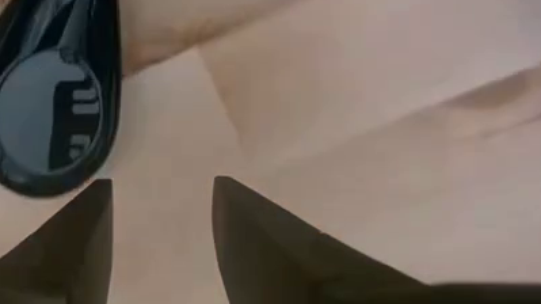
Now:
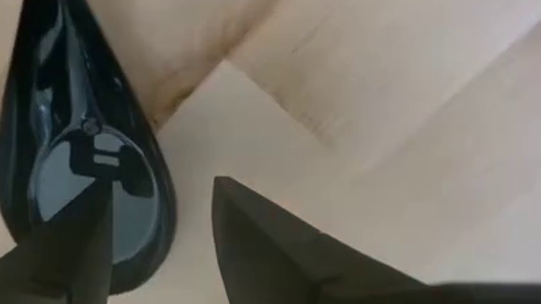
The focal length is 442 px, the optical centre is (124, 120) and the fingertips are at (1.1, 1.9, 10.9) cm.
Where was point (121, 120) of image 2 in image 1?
[97, 60]
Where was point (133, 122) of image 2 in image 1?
[108, 63]
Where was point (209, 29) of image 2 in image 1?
[193, 19]
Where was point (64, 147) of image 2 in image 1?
[40, 61]
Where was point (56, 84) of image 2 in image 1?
[59, 9]
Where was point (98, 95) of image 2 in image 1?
[89, 33]
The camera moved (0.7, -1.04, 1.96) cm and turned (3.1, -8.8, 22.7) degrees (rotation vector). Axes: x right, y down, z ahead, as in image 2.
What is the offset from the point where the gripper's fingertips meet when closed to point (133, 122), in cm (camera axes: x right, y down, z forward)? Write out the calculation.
In image 1: (108, 63)
Lens distortion: small
Without the rotation = (108, 63) rotated by (-3.1, 8.8, -22.7) degrees = (158, 84)
Shift in y = 84 - 122 = -38 px
Pixels from centre = 84 - 120 = -36 px
Depth = (focal length × move down - pixels from centre × move ahead) / shift = (442 × (-1.04) - (-36) × 1.96) / (-38) = (-459.68 - (-70.56)) / (-38) = -389.12 / (-38) = 10.2 cm
Right of the camera = (x - centre x) × depth / focal length = (133 - 124) × 10.2 / 442 = 0.2 cm
Down from the camera = (y - centre y) × depth / focal length = (122 - 120) × 10.2 / 442 = 0.0 cm
From the fingertips = (right, down, depth) - fingertips = (0.2, 0.0, 10.2) - (1.1, 1.9, 10.9) = (-0.9, -1.9, -0.7) cm
Between the fingers? no
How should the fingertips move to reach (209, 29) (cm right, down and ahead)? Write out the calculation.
In image 1: (193, 19)
Lens distortion: small
Without the rotation = (193, 19) rotated by (-3.1, 8.8, -22.7) degrees = (220, 8)
Shift in y = 8 - 29 = -21 px
Pixels from centre = 8 - 120 = -112 px
Depth = (focal length × move down - pixels from centre × move ahead) / shift = (442 × (-1.04) - (-112) × 1.96) / (-21) = (-459.68 - (-219.52)) / (-21) = -240.16 / (-21) = 11.4 cm
Right of the camera = (x - centre x) × depth / focal length = (209 - 124) × 11.4 / 442 = 2.2 cm
Down from the camera = (y - centre y) × depth / focal length = (29 - 120) × 11.4 / 442 = -2.3 cm
From the fingertips = (right, down, depth) - fingertips = (2.2, -2.3, 11.4) - (1.1, 1.9, 10.9) = (1.1, -4.2, 0.5) cm
Between the fingers? no
